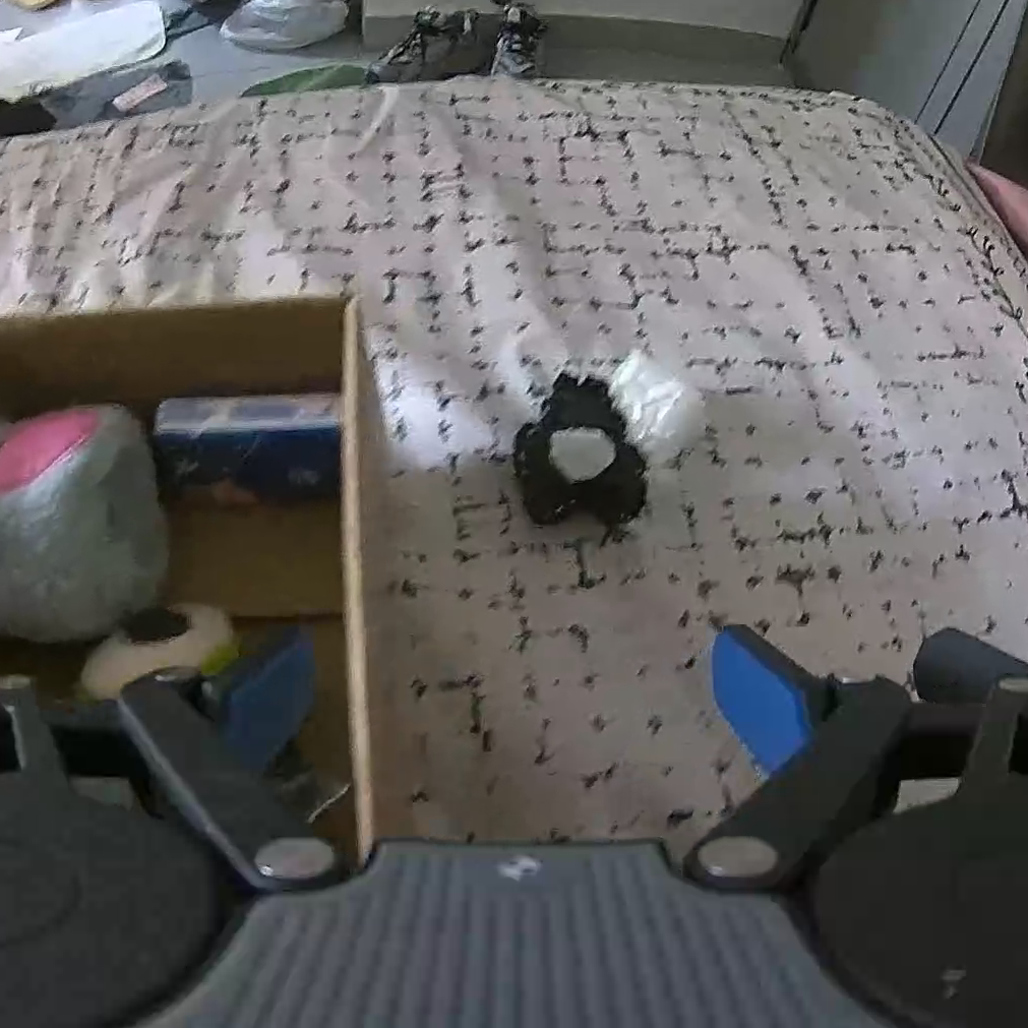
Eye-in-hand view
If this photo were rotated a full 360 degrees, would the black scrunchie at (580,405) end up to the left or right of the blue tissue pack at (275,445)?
right
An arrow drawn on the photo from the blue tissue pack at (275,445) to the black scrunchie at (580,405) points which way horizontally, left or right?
right
